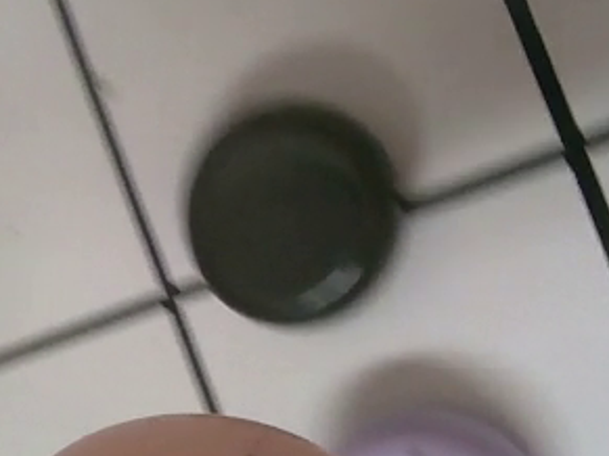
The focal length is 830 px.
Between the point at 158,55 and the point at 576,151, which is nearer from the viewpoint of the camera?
the point at 576,151

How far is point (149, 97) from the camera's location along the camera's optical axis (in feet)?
0.66

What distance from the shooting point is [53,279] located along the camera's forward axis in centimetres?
22.1

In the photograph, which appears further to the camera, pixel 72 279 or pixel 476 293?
pixel 72 279

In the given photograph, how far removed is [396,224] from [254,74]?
0.164 feet

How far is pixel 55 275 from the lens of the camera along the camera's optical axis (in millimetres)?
220

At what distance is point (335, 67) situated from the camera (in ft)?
0.60

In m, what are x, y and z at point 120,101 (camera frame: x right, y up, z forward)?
(-0.047, 0.032, 0.205)

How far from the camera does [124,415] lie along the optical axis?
8.56 inches

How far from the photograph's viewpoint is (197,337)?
0.675 feet

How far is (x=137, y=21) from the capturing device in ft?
0.66

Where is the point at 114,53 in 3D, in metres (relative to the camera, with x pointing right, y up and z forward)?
(-0.048, 0.044, 0.204)

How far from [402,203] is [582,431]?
0.06 metres

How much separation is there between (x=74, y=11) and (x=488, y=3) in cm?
10.2

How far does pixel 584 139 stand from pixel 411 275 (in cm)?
4.4

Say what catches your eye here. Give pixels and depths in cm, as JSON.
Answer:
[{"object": "black case", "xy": [291, 214], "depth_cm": 17.1}, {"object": "lilac case", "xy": [444, 454], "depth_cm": 16.6}]

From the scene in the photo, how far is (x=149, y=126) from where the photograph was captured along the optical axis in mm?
203
